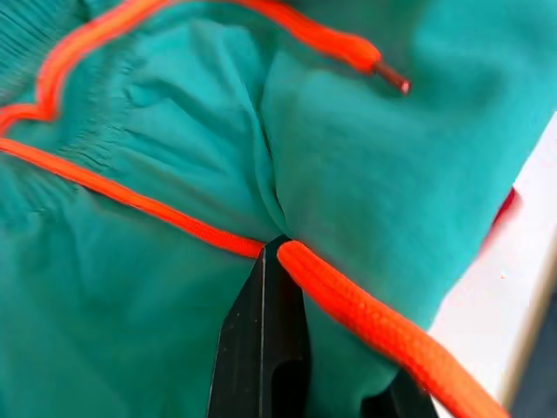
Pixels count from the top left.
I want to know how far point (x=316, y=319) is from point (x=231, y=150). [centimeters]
~5.6cm
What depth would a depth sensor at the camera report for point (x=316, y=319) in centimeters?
Approximately 6.2cm.
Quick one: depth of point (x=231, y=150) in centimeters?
I'd say 9.9cm.
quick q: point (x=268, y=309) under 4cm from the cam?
No.
